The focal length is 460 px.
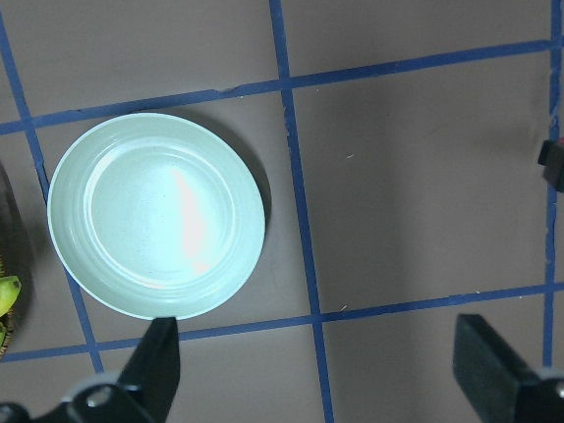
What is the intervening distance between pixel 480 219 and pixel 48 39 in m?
0.430

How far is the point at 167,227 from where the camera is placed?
44.2 centimetres

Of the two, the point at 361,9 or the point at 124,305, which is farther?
the point at 124,305

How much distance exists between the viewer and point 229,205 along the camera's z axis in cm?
43.2

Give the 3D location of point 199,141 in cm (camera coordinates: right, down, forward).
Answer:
(-7.3, -6.2, 41.0)

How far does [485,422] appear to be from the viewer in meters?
0.123

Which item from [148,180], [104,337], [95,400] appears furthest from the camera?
[104,337]

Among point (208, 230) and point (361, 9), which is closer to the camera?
point (361, 9)

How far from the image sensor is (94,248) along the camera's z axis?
1.459ft

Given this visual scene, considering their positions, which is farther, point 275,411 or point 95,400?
point 275,411

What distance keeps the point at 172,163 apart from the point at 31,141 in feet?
0.436

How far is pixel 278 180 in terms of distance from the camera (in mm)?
435

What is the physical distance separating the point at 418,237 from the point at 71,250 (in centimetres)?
33.5

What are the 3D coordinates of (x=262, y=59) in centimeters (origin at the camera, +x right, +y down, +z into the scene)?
(-1.7, -13.4, 40.6)

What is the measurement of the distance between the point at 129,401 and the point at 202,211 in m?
0.344

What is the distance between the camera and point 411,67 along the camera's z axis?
407mm

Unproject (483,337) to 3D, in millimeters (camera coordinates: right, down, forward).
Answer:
(56, 35, 126)

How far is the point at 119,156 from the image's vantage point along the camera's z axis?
420 millimetres

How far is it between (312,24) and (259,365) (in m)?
0.345

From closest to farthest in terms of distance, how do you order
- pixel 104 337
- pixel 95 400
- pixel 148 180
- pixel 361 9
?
pixel 95 400 → pixel 361 9 → pixel 148 180 → pixel 104 337

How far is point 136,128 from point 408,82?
0.805 ft

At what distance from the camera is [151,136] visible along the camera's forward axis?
0.412 metres

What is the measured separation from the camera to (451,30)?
400 millimetres
